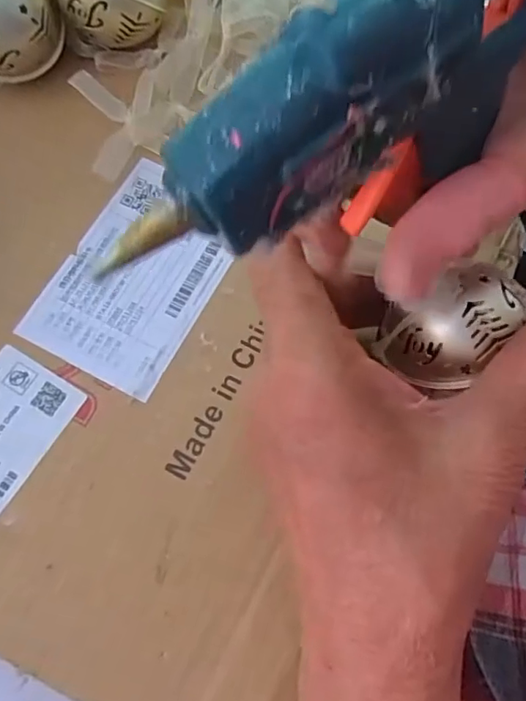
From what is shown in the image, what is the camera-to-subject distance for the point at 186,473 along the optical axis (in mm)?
230

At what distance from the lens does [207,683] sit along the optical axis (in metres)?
0.209

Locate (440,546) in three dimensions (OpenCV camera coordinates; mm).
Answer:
(48, 53, 148)

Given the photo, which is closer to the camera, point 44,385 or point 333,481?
point 333,481

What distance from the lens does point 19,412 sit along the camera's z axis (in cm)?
24.0

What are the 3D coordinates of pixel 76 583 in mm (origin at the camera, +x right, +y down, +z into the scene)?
(-70, 87, 218)

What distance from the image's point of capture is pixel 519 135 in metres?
0.144

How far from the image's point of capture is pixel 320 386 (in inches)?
5.90

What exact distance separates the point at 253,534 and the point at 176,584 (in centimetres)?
3.4

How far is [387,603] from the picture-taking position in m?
0.148

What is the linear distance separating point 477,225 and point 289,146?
75 mm

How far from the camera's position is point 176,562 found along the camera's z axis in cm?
22.0

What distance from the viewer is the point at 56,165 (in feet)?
0.882

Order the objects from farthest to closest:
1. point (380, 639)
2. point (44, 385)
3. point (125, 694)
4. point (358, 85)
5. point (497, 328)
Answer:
point (44, 385) → point (125, 694) → point (497, 328) → point (380, 639) → point (358, 85)

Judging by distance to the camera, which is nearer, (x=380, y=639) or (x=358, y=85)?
(x=358, y=85)

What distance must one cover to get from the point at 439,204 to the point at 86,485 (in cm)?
17.4

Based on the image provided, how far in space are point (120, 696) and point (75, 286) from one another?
16.3 cm

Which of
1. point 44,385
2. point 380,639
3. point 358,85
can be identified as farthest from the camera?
point 44,385

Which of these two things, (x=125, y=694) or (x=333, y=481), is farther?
(x=125, y=694)

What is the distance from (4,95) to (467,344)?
0.261 meters

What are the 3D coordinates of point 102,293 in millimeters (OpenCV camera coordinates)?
(-73, -27, 253)

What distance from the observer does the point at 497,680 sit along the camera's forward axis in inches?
9.47

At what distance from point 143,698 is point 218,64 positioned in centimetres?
28.6
